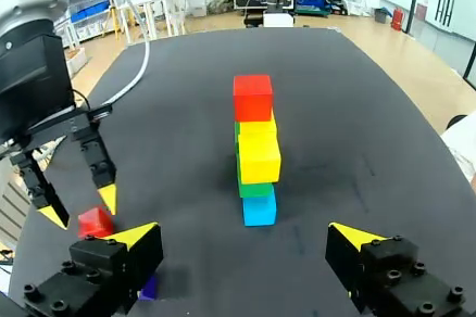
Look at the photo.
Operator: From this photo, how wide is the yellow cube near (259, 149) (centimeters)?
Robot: ~3.0 cm
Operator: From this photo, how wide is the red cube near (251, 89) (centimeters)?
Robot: ~3.0 cm
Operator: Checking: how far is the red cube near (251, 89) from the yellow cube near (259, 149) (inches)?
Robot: ~1.9 in
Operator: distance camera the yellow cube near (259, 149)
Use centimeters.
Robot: ~17.5 cm
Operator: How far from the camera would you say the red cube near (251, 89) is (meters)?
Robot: ~0.180 m
